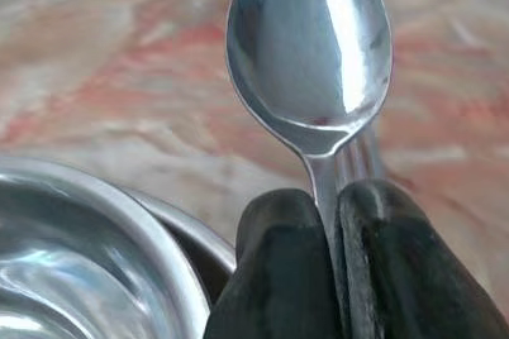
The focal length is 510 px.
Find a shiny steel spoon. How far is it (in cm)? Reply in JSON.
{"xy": [308, 41], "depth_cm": 11.9}
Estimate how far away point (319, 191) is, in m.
0.11
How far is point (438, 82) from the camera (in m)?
0.25
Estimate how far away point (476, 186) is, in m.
0.20
